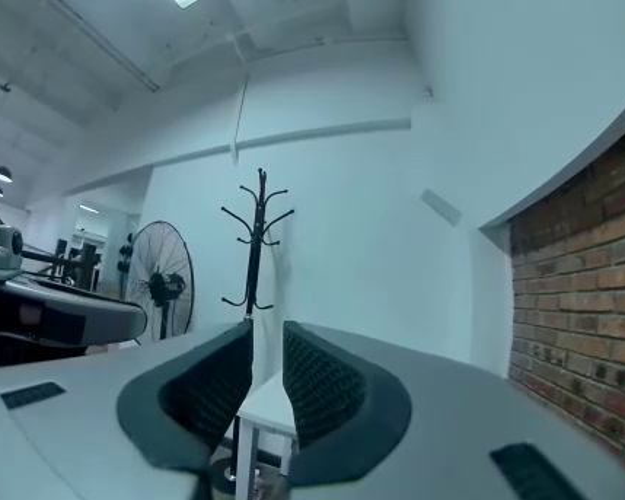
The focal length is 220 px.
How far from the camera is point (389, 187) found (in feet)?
3.96

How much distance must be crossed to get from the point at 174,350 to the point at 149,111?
3.22 meters

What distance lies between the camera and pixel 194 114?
167.0 cm

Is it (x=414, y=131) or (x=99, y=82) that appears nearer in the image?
(x=414, y=131)

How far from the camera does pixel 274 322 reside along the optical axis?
122.6 cm

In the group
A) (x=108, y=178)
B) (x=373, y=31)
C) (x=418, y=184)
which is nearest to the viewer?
(x=418, y=184)

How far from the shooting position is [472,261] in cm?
91.6

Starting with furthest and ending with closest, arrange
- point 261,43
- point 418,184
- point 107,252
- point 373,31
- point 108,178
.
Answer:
point 107,252 > point 108,178 > point 261,43 > point 373,31 > point 418,184

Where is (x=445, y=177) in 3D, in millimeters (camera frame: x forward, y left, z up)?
(1000, -666, 336)

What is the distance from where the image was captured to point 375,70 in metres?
1.28

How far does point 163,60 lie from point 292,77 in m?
1.74

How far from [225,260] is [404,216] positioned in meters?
1.11

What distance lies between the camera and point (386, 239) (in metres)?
1.17

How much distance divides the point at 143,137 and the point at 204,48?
4.023ft

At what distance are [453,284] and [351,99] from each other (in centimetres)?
126.3

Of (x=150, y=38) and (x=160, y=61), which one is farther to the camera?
(x=160, y=61)

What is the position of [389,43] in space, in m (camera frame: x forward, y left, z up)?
(1.284, -0.693, 1.580)

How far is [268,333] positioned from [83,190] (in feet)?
12.29

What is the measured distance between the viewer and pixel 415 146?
120.7 cm

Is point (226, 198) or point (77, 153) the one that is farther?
point (77, 153)

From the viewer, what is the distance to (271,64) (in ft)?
5.02

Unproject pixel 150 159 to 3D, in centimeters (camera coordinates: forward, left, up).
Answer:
(171.9, 161.5, 88.6)

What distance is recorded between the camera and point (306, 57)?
1.45 meters
